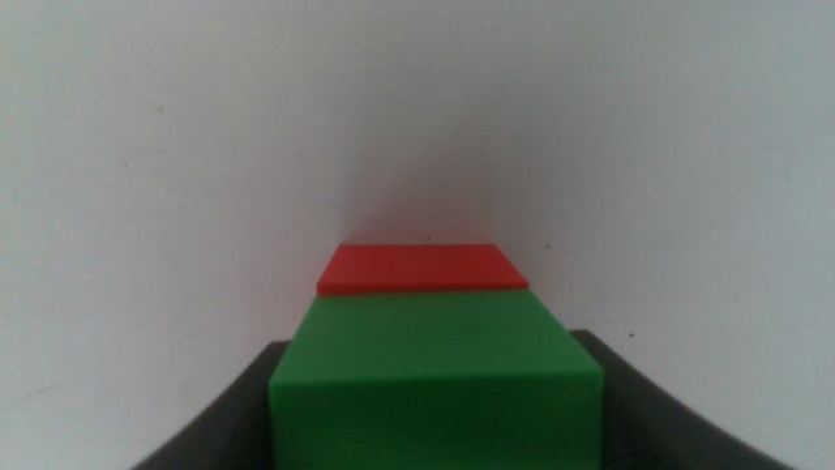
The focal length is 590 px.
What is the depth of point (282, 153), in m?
0.175
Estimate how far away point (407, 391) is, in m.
0.092
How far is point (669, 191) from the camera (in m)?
0.179
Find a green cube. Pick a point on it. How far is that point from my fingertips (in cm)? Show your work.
Where the fingertips would meet: at (442, 379), depth ≈ 11.9 cm
Green cube: at (427, 380), depth ≈ 9.3 cm
Ahead = object depth - fingertip depth = 9.3 - 11.9 = -2.6 cm
Right of the fingertips ≈ -0.3 cm
Down from the fingertips ≈ -0.6 cm
Distance = √(ahead² + right² + down²) = √((-2.6)² + (-0.3)² + (-0.6)²) = 2.7 cm
